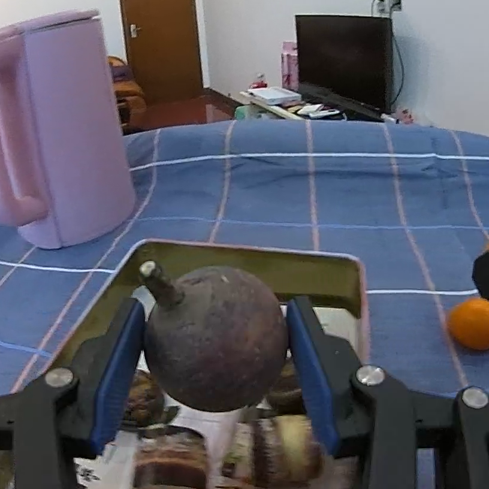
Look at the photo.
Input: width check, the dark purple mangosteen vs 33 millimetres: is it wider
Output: yes
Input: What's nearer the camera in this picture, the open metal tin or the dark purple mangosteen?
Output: the dark purple mangosteen
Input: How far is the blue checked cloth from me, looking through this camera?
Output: 362 millimetres
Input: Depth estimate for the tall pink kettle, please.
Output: 283 millimetres
